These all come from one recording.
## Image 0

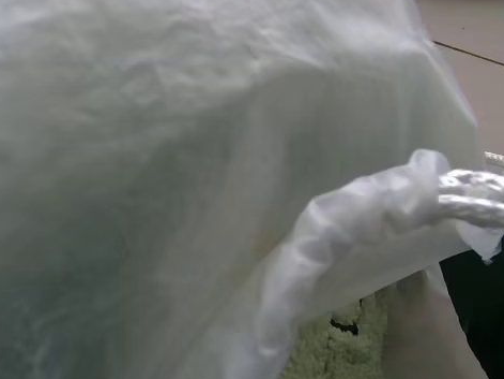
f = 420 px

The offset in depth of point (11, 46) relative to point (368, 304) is -2.6 centimeters.
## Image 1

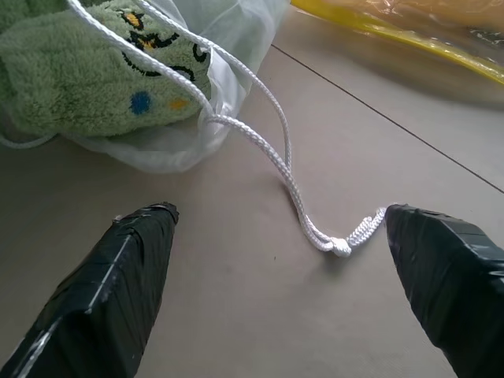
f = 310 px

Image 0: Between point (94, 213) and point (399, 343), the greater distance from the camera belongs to point (399, 343).
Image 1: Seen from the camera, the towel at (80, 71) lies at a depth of 12.8 centimeters.
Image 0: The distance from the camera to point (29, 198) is 7.4 centimeters.
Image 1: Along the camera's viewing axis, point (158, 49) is 13.6 centimeters out.
